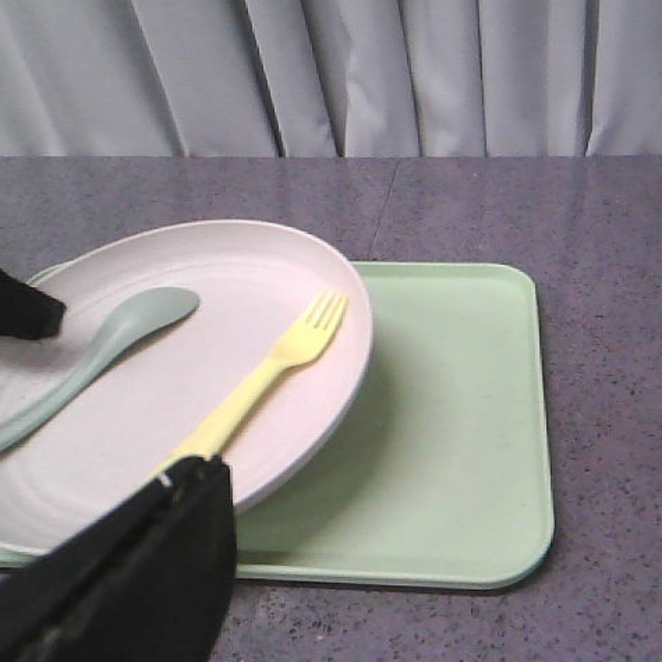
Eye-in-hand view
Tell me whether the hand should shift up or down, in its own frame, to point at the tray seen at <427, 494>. Down.
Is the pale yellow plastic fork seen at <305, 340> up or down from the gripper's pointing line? Down.
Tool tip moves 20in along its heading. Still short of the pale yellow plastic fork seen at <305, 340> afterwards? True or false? False.
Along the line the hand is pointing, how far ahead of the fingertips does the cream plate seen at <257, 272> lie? 36.9cm.
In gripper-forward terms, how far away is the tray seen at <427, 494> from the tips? 20.1cm.
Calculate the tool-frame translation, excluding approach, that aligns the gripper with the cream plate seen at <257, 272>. Left: 13.1cm and down: 7.5cm.
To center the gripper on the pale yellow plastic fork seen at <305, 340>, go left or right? Left.
